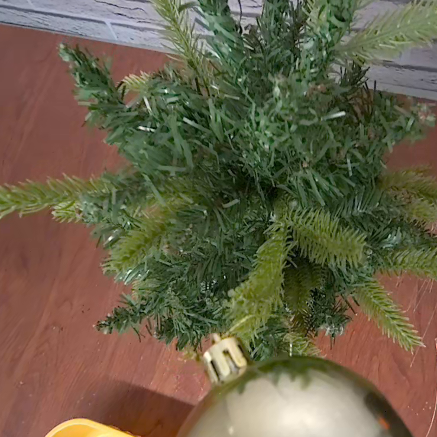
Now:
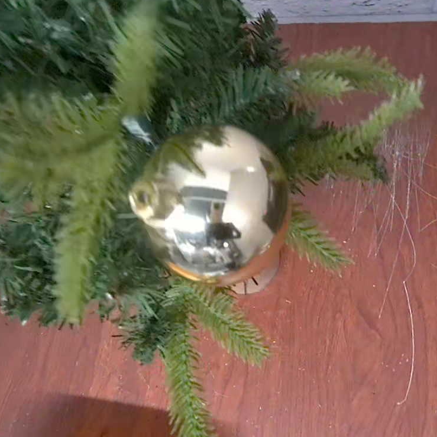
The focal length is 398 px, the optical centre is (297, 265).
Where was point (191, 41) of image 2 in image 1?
[344, 184]
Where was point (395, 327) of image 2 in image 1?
[423, 376]
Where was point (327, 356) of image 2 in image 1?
hidden
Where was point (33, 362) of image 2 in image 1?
[102, 350]
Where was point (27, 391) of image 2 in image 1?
[94, 374]
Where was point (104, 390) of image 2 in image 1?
[163, 386]
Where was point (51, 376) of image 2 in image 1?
[116, 365]
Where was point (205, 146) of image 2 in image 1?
moved
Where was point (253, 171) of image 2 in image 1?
moved
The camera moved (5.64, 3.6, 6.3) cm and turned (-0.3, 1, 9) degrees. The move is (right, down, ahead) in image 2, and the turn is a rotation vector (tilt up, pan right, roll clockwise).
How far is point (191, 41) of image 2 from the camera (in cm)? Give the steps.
Match in image 1: (344, 184)
Lens distortion: small, but non-square pixels can throw off triangulation
Estimated depth ~ 15.6 cm
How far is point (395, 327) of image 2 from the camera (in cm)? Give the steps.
Match in image 1: (423, 376)
Lens distortion: small, but non-square pixels can throw off triangulation
Estimated depth ~ 40.6 cm
